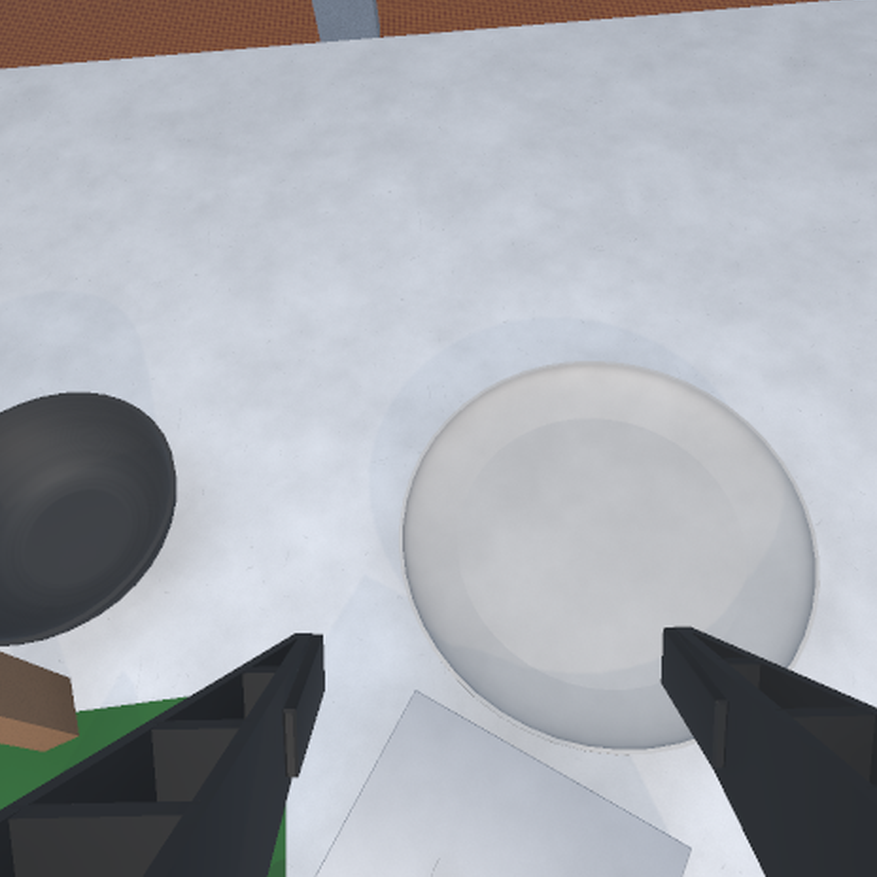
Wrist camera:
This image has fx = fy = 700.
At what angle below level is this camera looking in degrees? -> 60
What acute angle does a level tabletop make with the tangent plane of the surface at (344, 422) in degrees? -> 0
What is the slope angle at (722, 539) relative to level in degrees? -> 0
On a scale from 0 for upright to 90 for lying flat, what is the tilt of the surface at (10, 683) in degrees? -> 0
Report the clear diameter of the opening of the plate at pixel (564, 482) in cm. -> 24.4
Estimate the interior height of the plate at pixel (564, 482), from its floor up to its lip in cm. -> 1.9
